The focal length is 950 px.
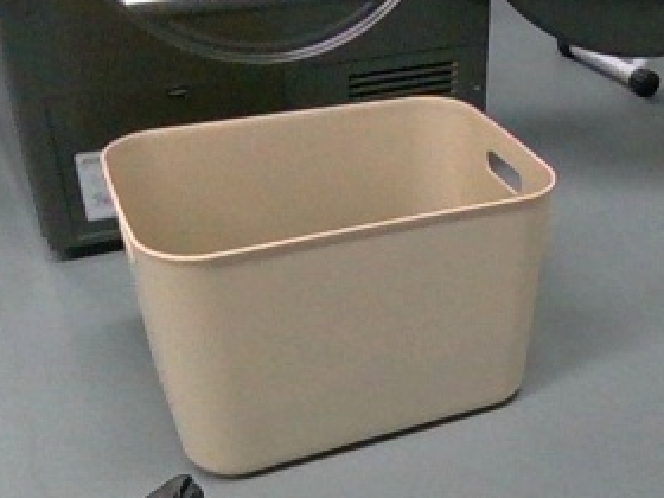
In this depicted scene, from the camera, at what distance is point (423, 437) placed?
0.913m

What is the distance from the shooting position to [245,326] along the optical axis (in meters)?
0.791

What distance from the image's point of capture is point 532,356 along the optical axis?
103.1 centimetres

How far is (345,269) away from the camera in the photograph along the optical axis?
0.791m

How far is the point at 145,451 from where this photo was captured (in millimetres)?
906

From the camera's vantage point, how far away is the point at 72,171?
1.157m

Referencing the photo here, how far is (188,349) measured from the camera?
2.632 feet

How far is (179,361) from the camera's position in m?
0.812

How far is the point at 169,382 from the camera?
833mm
